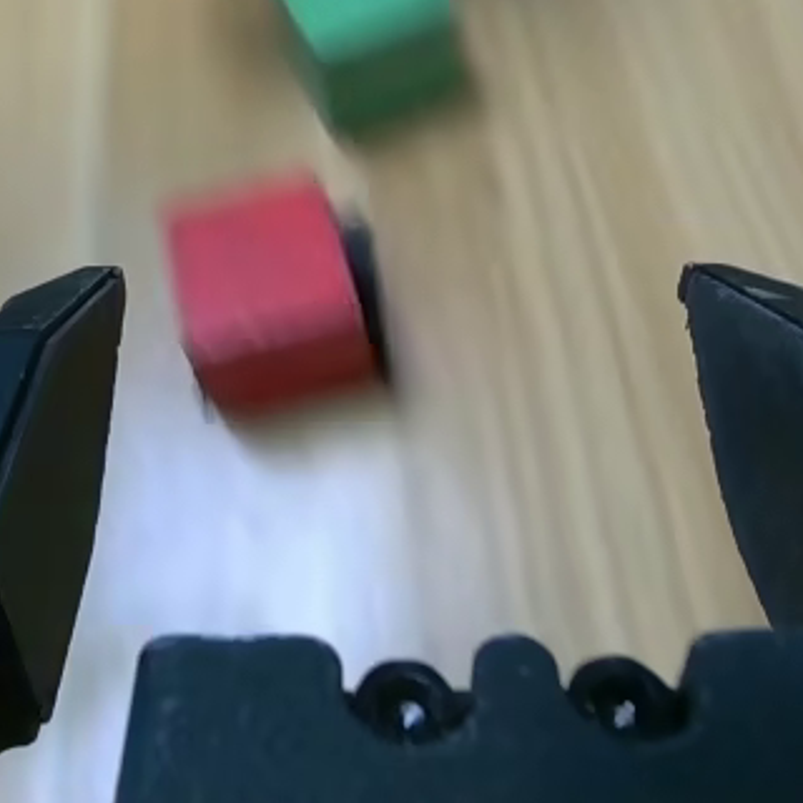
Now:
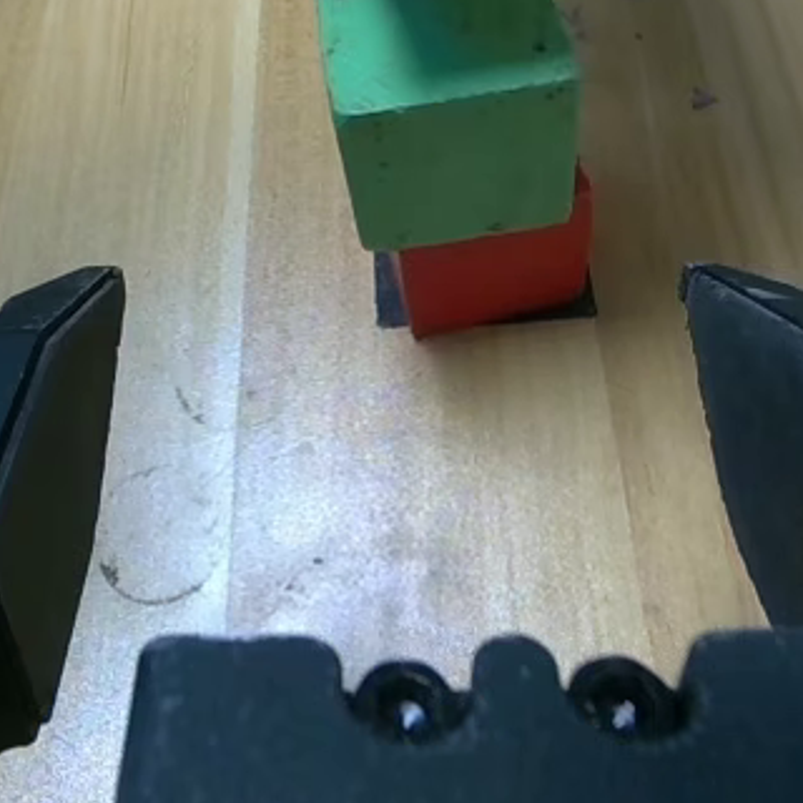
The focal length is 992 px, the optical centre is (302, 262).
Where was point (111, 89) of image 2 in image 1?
out of view
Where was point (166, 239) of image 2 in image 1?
hidden
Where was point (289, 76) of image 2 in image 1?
[131, 173]
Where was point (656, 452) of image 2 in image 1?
[456, 522]
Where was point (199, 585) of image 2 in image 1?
hidden
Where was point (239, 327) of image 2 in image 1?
hidden
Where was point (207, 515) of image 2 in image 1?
hidden
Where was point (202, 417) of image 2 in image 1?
hidden
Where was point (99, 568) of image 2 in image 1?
out of view
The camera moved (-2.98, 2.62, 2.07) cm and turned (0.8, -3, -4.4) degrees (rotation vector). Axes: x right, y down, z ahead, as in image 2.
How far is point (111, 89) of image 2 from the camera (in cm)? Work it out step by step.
Match in image 1: out of view, so can't triangulate
Depth ≈ 28.2 cm
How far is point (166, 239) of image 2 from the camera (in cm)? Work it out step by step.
Match in image 1: hidden, so can't triangulate
Depth ≈ 25.0 cm
